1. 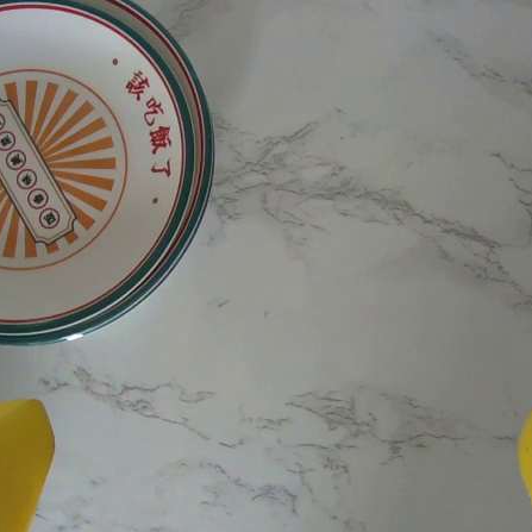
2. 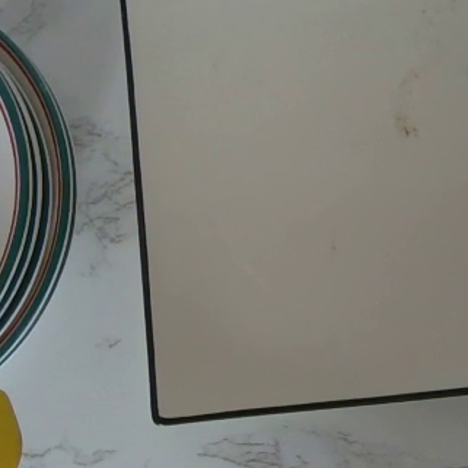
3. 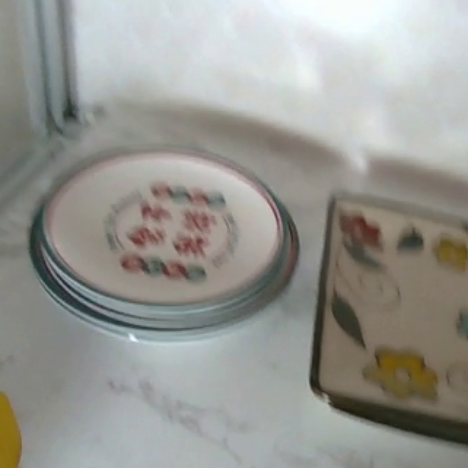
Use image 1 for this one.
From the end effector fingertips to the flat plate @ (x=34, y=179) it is 23 centimeters.
